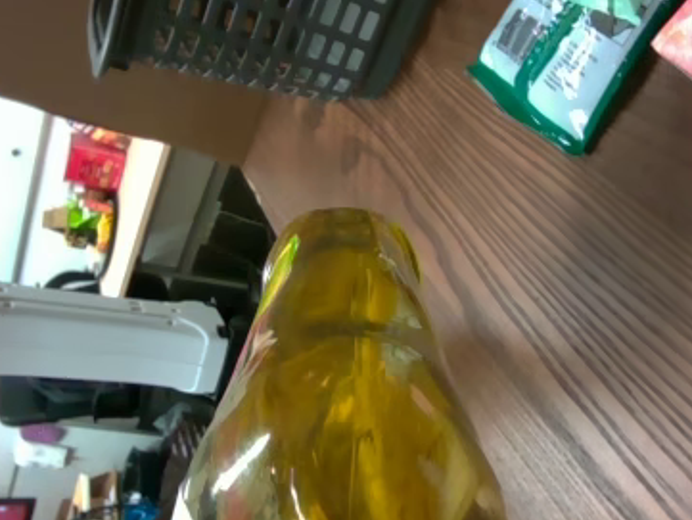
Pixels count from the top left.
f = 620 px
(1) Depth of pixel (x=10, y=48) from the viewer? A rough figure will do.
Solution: 0.81 m
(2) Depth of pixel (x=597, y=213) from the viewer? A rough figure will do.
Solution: 0.40 m
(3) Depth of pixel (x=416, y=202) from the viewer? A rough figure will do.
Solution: 0.57 m
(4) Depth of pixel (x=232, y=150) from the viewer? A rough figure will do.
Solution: 0.99 m
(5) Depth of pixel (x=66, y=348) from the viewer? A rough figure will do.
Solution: 0.41 m
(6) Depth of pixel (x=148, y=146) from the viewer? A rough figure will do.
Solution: 2.22 m
